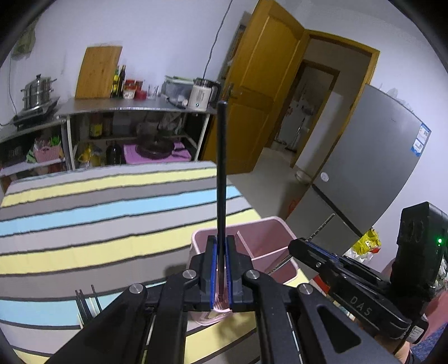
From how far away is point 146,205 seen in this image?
0.377 meters

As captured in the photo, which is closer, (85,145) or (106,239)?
(106,239)

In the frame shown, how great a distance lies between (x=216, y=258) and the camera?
9.7cm

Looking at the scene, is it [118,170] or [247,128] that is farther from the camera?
[247,128]

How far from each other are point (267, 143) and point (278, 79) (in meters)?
1.849

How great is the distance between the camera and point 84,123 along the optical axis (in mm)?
903

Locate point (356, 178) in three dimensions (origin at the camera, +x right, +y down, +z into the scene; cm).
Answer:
(77.0, -10.1, 76.1)

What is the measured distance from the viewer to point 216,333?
0.213m

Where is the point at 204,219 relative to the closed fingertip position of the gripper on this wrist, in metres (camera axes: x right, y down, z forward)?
(-0.041, 0.022, 0.273)

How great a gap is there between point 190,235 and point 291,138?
12.807ft

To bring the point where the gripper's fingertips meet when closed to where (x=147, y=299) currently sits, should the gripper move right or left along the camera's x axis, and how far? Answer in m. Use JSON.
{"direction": "left", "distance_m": 0.033}

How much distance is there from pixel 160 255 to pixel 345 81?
311.6 cm

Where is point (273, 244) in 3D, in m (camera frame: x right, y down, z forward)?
(0.086, 0.081, 0.267)

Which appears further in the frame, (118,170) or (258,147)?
(258,147)

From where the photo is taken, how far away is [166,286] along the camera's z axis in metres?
0.069

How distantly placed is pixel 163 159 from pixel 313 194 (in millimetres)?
1101

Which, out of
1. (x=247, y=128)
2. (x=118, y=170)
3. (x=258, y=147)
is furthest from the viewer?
(x=258, y=147)

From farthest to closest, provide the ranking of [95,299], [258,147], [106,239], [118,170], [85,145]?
1. [258,147]
2. [85,145]
3. [118,170]
4. [106,239]
5. [95,299]

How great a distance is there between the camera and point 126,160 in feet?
3.624

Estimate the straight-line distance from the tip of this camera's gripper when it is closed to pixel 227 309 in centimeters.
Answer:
9.6

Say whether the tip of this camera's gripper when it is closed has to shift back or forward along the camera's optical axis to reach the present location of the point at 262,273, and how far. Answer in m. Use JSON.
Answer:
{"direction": "back", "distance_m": 0.051}

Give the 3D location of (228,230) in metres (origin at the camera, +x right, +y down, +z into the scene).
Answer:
(0.009, 0.046, 0.227)

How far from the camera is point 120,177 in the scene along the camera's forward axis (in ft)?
1.359

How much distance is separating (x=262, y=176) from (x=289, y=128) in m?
1.942

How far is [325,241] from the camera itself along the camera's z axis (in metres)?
0.963

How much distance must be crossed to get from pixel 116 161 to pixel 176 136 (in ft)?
1.961

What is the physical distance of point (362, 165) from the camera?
719 millimetres
